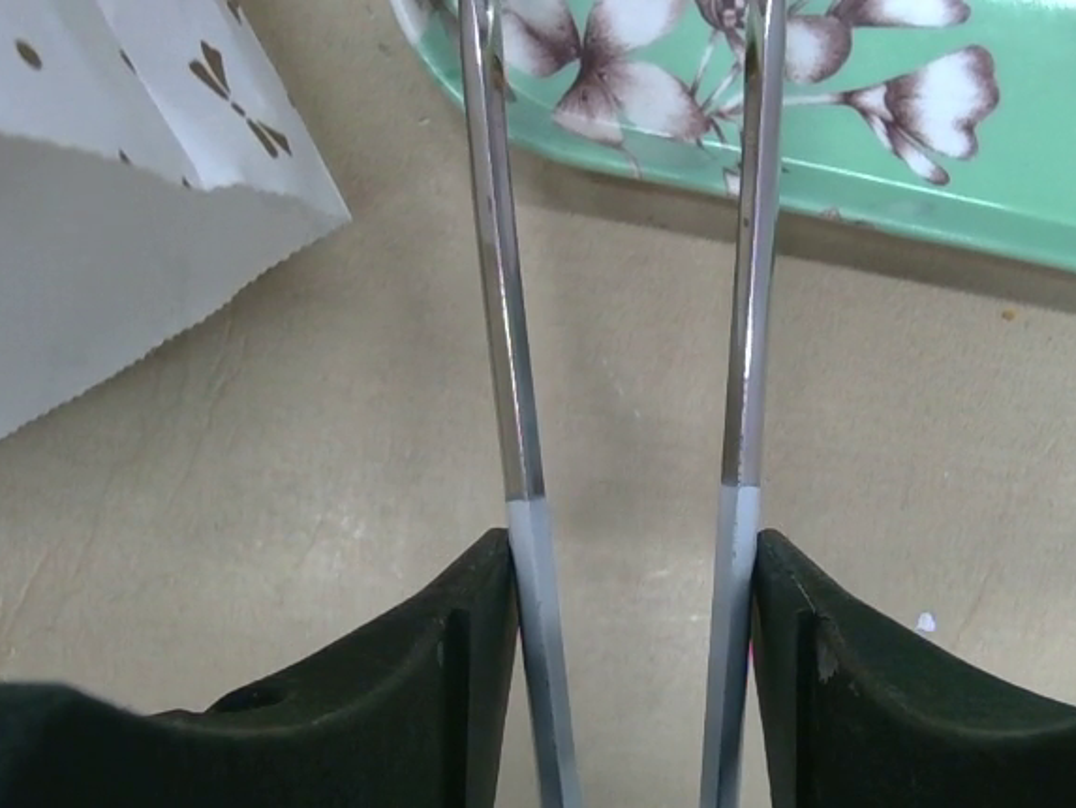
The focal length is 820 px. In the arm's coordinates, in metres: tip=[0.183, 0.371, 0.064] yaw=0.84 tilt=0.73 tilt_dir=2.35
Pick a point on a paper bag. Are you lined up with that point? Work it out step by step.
Paper bag: pixel (40, 205)
Spot straight below the gripper: (627, 492)
Gap right in the image ≈ -0.118 m
Gap up in the image ≈ 0.066 m
Image right, in the arm's axes = (cos(yaw), sin(yaw)) = (cos(0.84), sin(0.84)) = (0.667, 0.745)
Image up, in the arm's axes = (-sin(yaw), cos(yaw)) = (-0.745, 0.667)
Move = gap right * image right + gap up * image up = -0.118 * (0.667, 0.745) + 0.066 * (-0.745, 0.667) = (-0.128, -0.044) m
Goal = tip + move = (0.183, 0.371) + (-0.128, -0.044) = (0.055, 0.327) m
Length of the move = sqrt((-0.128)^2 + (-0.044)^2) = 0.135 m
Lined up (within 0.02 m)? 0.135 >= 0.02, so no
